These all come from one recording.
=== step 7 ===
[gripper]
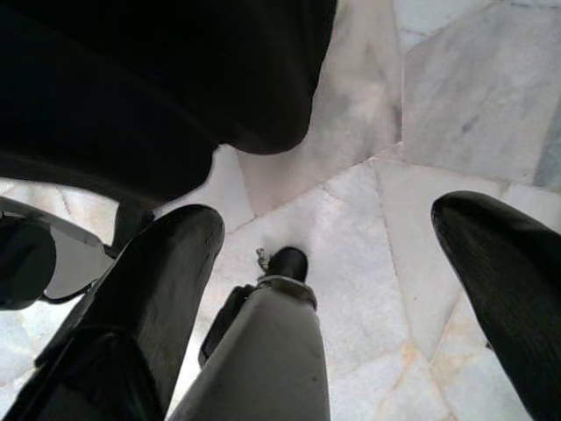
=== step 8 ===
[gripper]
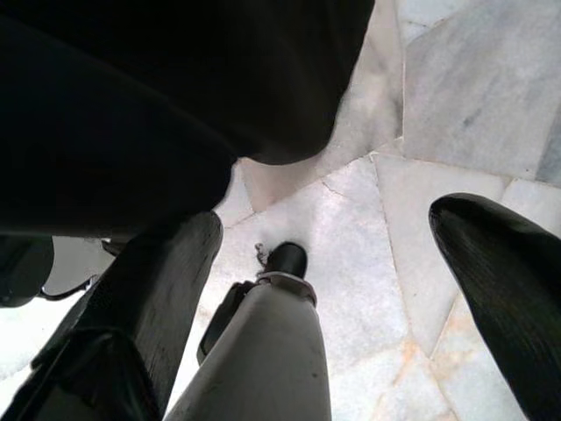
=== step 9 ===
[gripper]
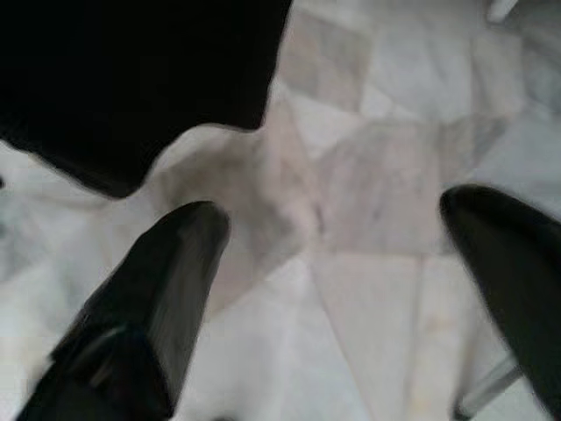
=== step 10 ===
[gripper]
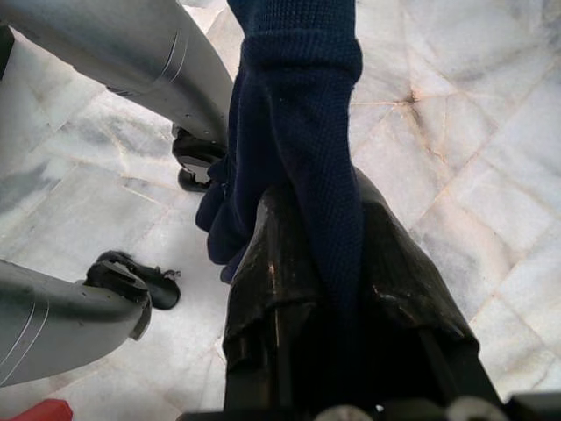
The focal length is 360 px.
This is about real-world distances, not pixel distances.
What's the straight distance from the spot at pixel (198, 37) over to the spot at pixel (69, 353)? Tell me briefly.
Around 0.306 m, point to point.
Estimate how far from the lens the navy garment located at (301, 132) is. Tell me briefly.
Estimated at 0.060 m.
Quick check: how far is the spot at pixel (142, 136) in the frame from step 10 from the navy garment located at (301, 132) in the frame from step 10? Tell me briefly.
Around 0.810 m, point to point.
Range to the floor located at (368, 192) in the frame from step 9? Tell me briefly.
About 0.740 m.
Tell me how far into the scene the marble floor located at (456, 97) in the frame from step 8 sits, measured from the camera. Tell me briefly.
I'd estimate 0.591 m.
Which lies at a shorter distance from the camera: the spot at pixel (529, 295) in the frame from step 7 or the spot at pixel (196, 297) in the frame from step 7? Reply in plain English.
Going with the spot at pixel (529, 295) in the frame from step 7.
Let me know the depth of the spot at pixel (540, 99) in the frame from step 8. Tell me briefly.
Roughly 0.584 m from the viewpoint.
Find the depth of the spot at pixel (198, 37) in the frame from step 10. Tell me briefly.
Around 0.301 m.
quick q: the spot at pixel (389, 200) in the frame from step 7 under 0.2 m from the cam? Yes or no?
No
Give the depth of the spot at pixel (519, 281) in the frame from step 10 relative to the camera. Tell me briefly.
About 0.807 m from the camera.
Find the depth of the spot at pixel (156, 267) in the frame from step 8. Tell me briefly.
Maybe 0.068 m.
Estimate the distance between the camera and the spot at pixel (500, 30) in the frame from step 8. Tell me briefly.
Approximately 0.586 m.
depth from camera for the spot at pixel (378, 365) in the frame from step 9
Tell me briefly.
I'd estimate 0.612 m.
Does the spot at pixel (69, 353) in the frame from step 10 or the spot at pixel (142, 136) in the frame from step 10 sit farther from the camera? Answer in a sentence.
The spot at pixel (142, 136) in the frame from step 10 is further.
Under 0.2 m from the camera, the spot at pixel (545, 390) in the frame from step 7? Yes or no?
Yes
